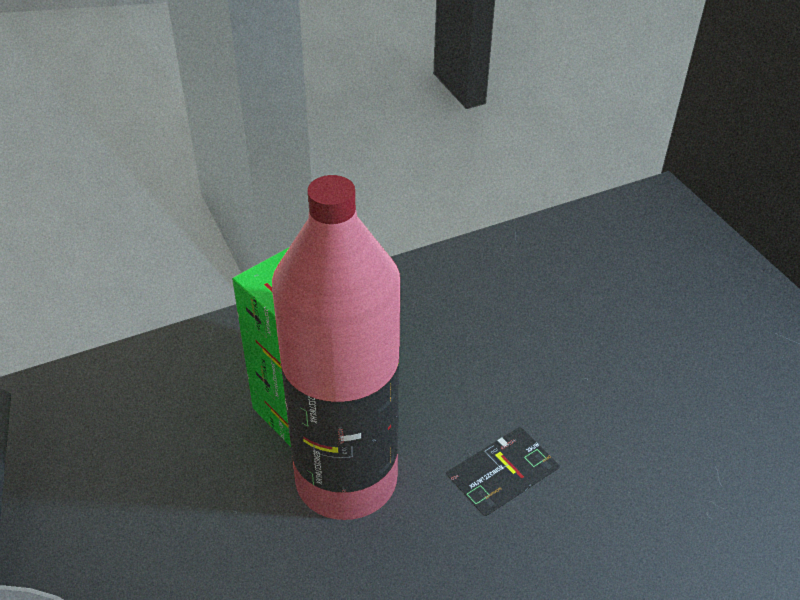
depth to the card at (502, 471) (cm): 80.6
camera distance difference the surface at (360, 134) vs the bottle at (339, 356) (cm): 216.0
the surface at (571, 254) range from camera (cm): 100.8
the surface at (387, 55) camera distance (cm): 311.4
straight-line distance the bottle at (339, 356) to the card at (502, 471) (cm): 24.6
